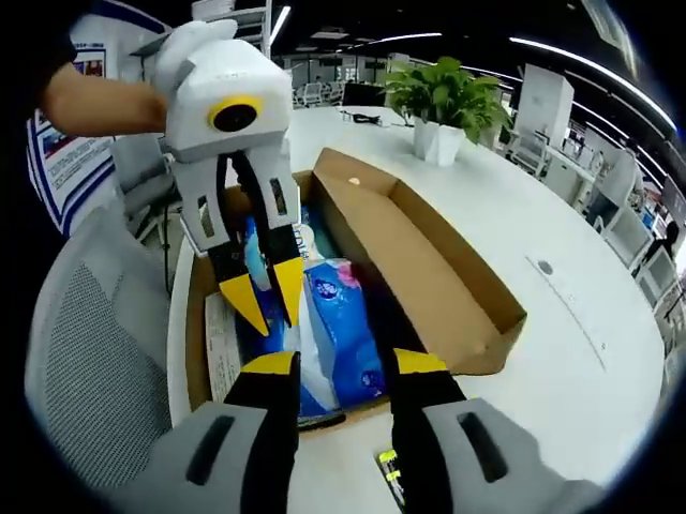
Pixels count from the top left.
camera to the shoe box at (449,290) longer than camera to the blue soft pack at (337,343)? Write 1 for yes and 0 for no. 1
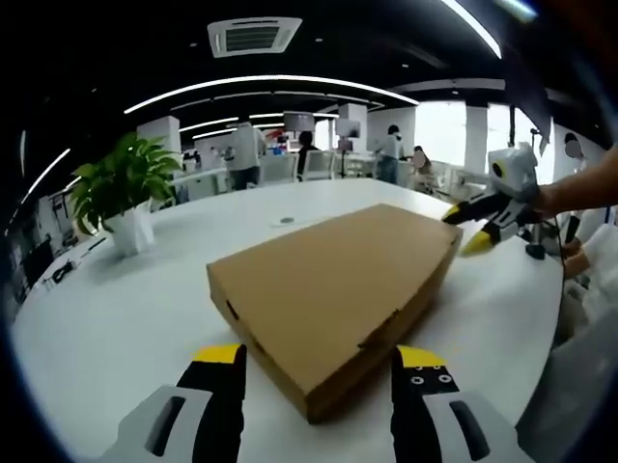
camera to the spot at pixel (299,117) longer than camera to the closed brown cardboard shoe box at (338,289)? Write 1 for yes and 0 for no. 1
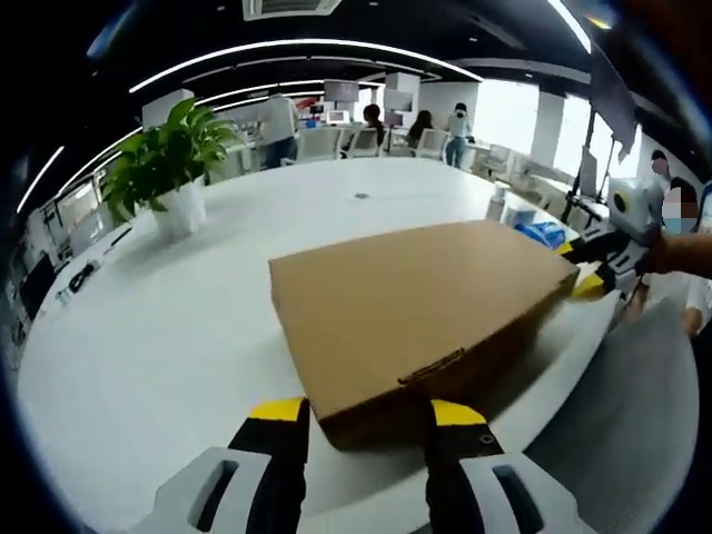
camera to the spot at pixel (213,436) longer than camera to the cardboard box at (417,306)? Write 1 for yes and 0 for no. 1
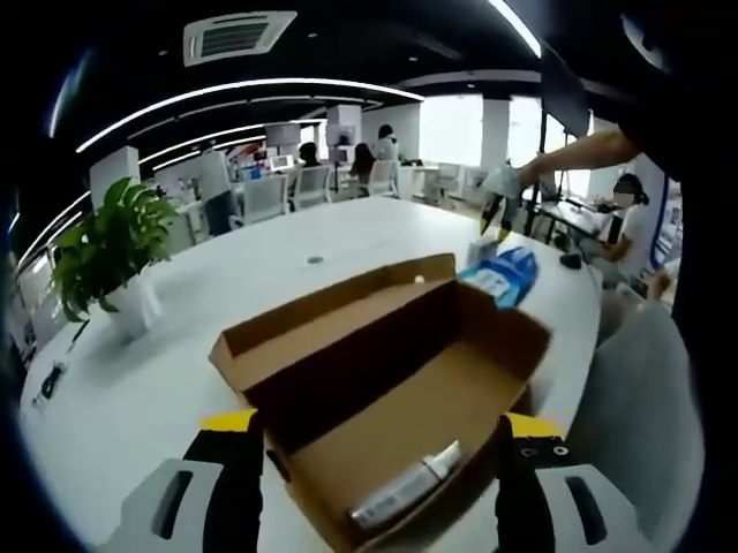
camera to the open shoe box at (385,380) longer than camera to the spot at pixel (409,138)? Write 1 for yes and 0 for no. 0
